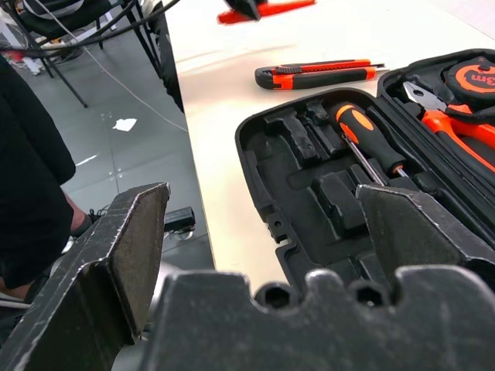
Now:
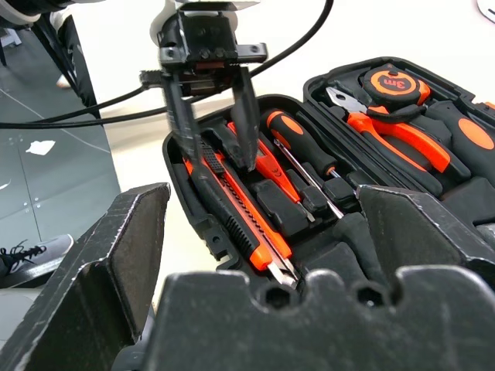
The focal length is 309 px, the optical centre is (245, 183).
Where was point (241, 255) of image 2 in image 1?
[300, 241]
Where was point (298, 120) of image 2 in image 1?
[369, 115]
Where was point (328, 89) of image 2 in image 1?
[405, 84]
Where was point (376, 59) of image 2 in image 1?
[465, 52]
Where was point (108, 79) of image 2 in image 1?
[191, 68]
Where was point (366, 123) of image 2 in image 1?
[443, 122]
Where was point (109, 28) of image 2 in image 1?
[194, 17]
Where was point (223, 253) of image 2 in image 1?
[283, 237]
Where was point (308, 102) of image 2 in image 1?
[382, 97]
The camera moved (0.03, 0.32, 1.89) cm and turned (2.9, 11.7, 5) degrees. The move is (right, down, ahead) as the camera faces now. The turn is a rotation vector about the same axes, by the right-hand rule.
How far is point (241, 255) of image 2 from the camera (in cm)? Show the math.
Match in image 1: (300, 241)
Lens distortion: small
With the camera's turn undone = (300, 241) rotated by (-2.9, -11.7, -5) degrees = (242, 254)
Shift in x = 242 - 241 = 1 px, too small to triangulate
Estimated depth ≈ 20.2 cm
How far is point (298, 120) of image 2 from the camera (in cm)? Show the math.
Match in image 1: (369, 115)
Lens distortion: small
With the camera's turn undone = (369, 115) rotated by (-2.9, -11.7, -5) degrees = (294, 127)
Shift in y = 127 - 120 = 7 px, too small to triangulate
Estimated depth ≈ 29.0 cm
